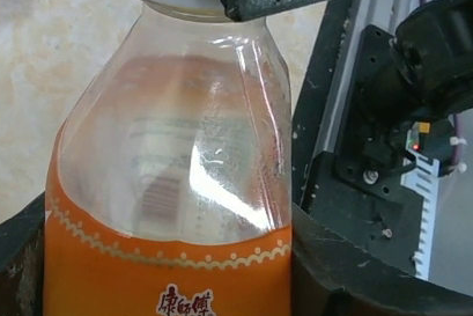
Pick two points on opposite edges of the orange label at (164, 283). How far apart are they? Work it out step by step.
Actual span: about 4.6 cm
Edge pixels: (44, 283), (289, 283)
Apparent span = 289 - 44 = 245 px
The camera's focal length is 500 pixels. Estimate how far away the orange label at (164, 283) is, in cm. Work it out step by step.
Distance from the camera = focal length * actual span / apparent span = 500 * 4.6 / 245 = 9.4 cm
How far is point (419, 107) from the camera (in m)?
0.448
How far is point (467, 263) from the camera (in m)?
0.476
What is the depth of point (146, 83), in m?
0.096
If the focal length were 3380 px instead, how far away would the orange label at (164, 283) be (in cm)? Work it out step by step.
Distance from the camera = focal length * actual span / apparent span = 3380 * 4.6 / 245 = 63.5 cm
